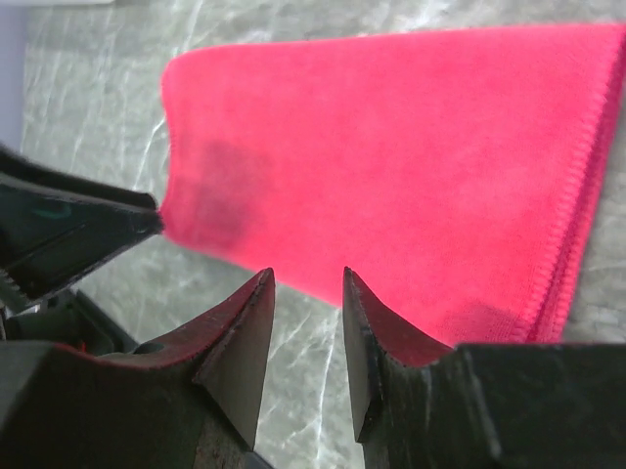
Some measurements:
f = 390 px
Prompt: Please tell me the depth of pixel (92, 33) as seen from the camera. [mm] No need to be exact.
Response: around 421 mm

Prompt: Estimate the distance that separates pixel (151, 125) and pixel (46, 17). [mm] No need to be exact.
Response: around 285 mm

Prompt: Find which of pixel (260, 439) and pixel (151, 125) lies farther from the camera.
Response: pixel (151, 125)

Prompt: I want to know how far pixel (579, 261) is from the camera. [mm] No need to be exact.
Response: around 170 mm

